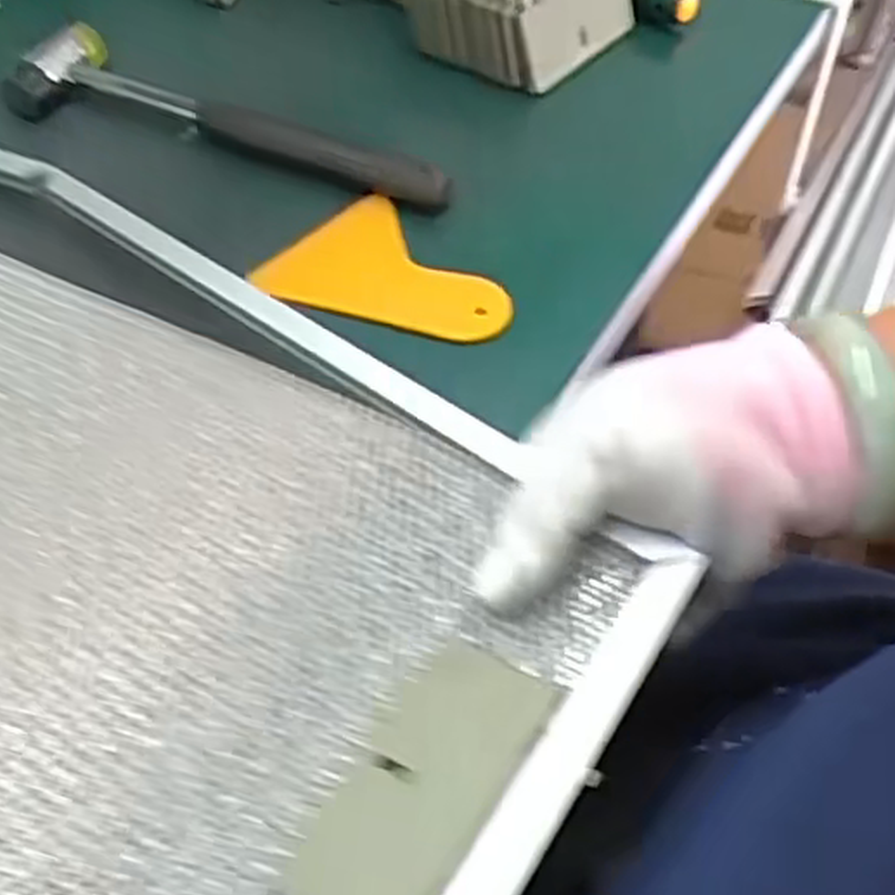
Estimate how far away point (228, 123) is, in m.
0.485
